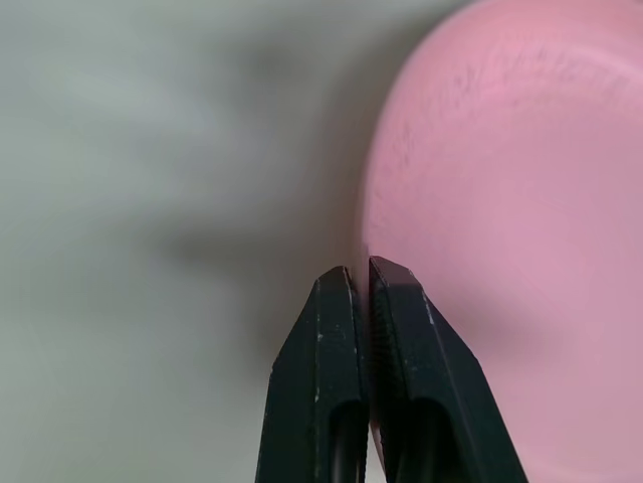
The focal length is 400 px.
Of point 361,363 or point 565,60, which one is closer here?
point 361,363

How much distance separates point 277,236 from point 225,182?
0.077 ft

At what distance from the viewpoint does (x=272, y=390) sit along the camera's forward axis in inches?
2.44

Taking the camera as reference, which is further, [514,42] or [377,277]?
[514,42]

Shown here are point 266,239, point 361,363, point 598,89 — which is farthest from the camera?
point 598,89

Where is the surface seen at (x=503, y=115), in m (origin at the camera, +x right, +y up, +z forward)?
(0.065, 0.044, 0.137)

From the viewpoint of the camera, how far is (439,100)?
12.5 cm

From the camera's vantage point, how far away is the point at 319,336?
68 mm

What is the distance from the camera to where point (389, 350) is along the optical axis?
0.223ft

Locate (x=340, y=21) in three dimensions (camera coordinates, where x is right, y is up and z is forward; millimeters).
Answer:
(8, 77, 139)

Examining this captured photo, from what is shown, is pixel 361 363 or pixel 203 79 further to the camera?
pixel 203 79

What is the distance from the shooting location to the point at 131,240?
0.377ft

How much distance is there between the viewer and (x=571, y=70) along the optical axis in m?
0.148

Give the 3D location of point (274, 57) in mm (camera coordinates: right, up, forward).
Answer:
(-14, 61, 132)

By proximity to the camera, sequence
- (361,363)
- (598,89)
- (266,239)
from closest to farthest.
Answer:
(361,363), (266,239), (598,89)

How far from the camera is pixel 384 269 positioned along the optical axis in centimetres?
8.5

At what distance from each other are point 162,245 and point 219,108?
0.047 metres

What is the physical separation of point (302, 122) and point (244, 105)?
0.064 feet

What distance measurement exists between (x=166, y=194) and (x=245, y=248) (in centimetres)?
2.9

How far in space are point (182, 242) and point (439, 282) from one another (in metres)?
0.077

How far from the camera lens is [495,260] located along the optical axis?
0.410 feet

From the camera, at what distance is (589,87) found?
152 millimetres

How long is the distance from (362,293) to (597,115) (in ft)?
0.427
